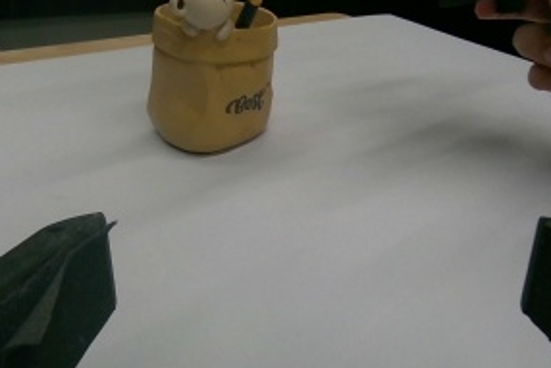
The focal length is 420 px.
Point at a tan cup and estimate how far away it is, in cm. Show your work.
Pixel: (210, 76)
Endpoints: (206, 150), (215, 31)
Span in pixels = sqrt((215 - 206)^2 + (150 - 31)^2) = 119 px
Actual span ≈ 7.2 cm
Distance = focal length * actual span / span in pixels = 420 * 7.2 / 119 = 25.4 cm
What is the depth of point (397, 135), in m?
0.324
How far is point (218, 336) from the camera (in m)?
0.167
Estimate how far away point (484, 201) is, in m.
0.265
